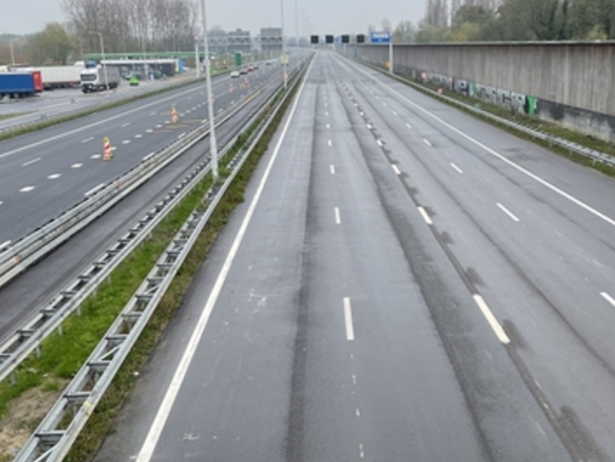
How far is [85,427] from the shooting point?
1081 centimetres

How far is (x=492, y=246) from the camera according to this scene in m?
20.2

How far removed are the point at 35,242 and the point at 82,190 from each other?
10.7 metres

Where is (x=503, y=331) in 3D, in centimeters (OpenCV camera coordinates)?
(381, 195, 1412)

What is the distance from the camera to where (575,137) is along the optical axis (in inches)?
1589

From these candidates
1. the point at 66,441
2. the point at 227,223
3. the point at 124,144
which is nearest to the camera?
the point at 66,441

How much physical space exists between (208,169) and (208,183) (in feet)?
10.7

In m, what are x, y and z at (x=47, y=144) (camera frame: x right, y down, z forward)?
(-16.28, -5.43, 47.53)

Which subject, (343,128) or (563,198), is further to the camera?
(343,128)

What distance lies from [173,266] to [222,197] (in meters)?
9.24

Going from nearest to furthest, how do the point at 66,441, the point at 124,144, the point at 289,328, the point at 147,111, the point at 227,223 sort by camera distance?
the point at 66,441
the point at 289,328
the point at 227,223
the point at 124,144
the point at 147,111

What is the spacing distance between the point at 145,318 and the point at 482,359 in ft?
20.7

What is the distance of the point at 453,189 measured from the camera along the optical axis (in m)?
28.3

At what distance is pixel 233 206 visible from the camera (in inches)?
1038

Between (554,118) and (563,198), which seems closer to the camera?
(563,198)

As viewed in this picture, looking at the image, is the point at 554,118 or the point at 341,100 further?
the point at 341,100

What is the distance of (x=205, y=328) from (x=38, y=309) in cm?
396

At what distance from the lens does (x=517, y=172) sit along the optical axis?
104 ft

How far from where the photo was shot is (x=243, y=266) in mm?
19213

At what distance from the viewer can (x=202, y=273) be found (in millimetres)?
18757

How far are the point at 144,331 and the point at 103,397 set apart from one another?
285 cm

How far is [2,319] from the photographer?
16006 millimetres

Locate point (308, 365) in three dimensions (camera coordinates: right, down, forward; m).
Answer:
(0.02, 2.36, 13.00)
